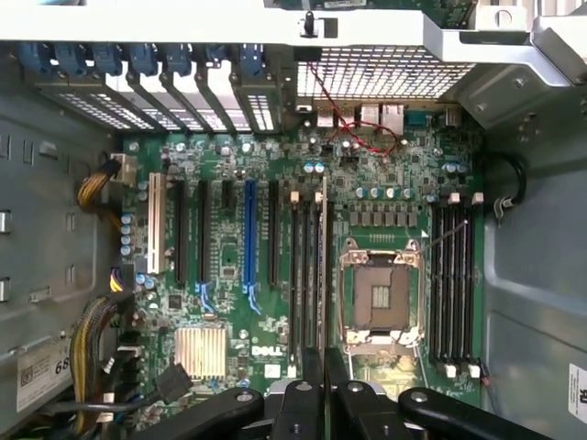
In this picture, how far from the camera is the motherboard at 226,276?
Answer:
321 millimeters
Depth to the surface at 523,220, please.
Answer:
272 millimeters
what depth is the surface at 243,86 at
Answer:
212 millimeters
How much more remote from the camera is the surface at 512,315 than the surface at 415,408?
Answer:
183 millimeters
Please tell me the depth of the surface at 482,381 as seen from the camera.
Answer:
316 millimeters
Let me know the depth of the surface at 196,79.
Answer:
211 millimeters
